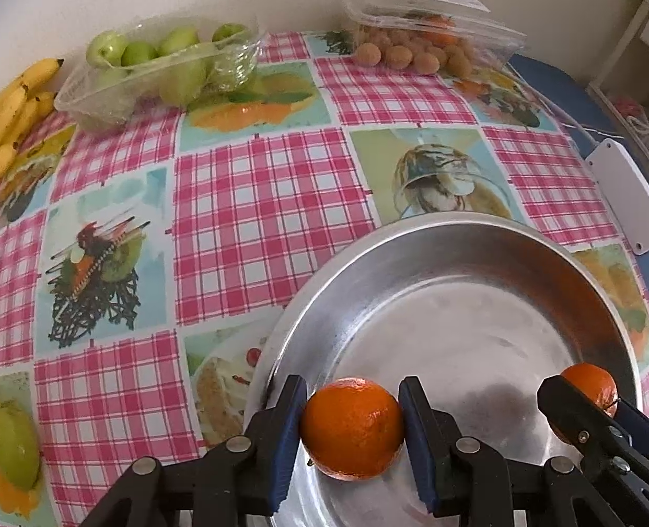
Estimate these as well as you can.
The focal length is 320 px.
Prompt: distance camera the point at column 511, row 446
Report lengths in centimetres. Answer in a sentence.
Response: The point at column 511, row 446 is at a depth of 13.8 centimetres.

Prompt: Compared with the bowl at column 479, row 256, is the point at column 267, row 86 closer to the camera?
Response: No

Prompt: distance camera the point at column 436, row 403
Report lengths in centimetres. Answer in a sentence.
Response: The estimated depth of the point at column 436, row 403 from the camera is 15.0 centimetres.

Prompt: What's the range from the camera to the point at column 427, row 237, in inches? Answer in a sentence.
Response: The distance from the camera to the point at column 427, row 237 is 6.3 inches.

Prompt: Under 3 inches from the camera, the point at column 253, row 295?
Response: No

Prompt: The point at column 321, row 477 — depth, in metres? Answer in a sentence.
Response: The point at column 321, row 477 appears at a camera distance of 0.129 metres.

